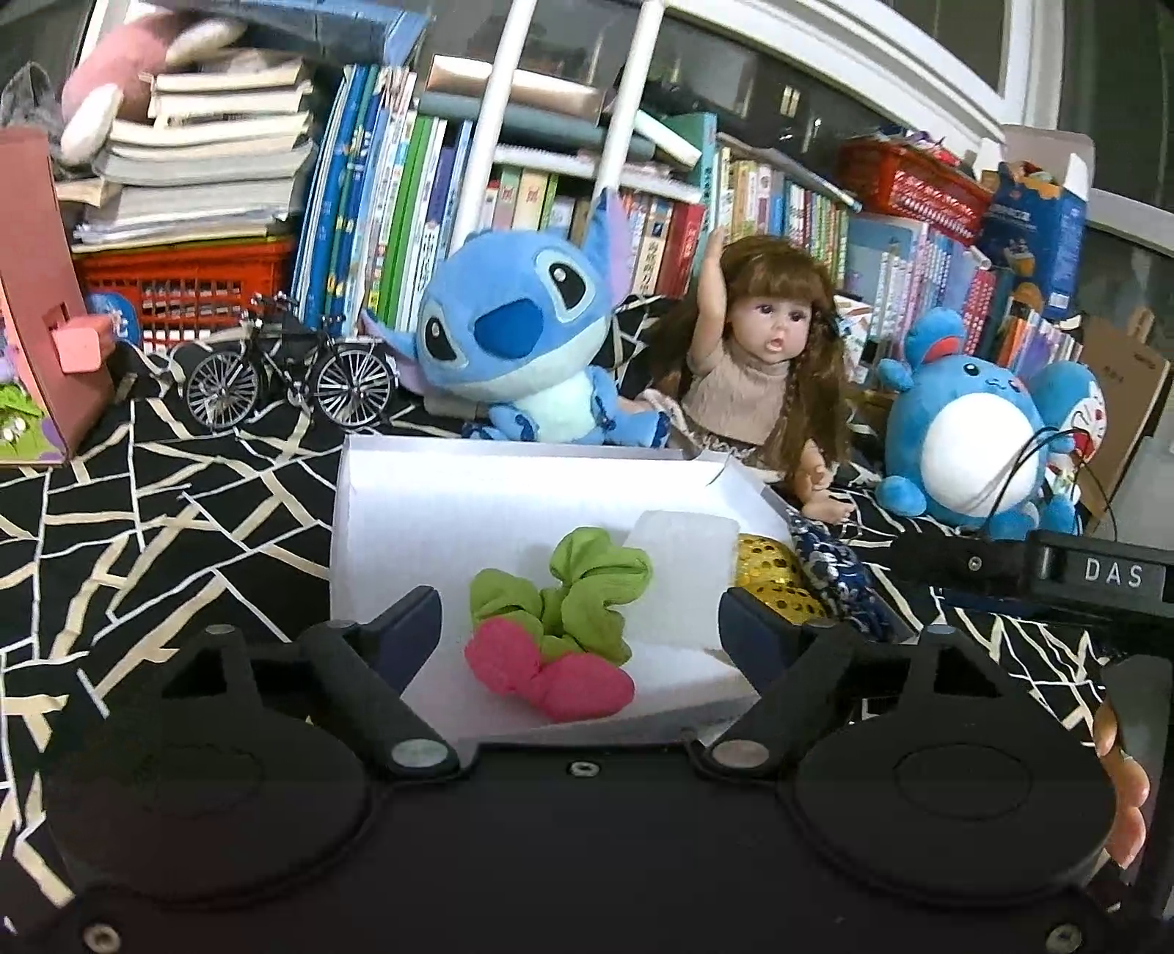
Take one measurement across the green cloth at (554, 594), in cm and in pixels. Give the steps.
Physical size ≈ 7.2 cm
Opposite edges: (470, 592), (638, 597)
Size in the image = √((638 - 470)² + (597 - 592)²) = 168 px
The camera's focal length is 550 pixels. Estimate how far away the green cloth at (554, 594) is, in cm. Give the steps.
Distance from the camera = focal length · physical size / size in the image = 550 · 7.2 / 168 = 23.6 cm
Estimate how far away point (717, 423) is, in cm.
47.8
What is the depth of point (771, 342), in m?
0.431
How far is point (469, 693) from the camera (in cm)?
20.9
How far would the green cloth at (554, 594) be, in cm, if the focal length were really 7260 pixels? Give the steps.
Distance from the camera = focal length · physical size / size in the image = 7260 · 7.2 / 168 = 311.1 cm
